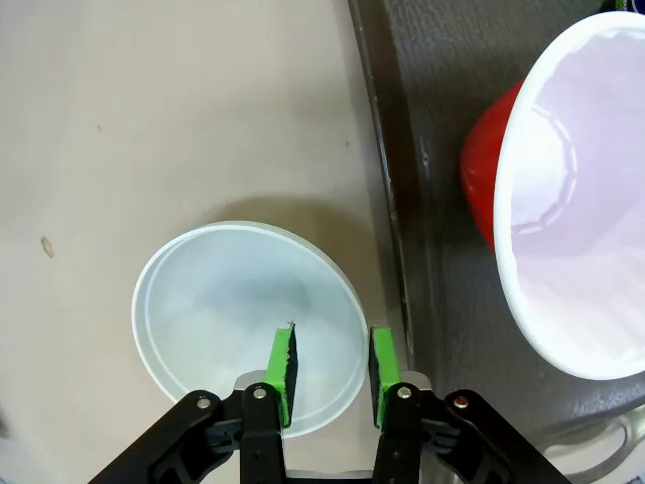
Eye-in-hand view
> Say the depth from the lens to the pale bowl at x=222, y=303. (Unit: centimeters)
20.0 cm
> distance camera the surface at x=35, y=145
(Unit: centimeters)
18.7 cm
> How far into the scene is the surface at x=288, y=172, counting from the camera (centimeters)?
17.9 cm
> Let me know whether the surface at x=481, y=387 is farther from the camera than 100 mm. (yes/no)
yes
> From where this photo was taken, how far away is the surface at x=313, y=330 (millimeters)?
199 mm
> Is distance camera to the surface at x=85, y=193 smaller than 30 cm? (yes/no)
yes
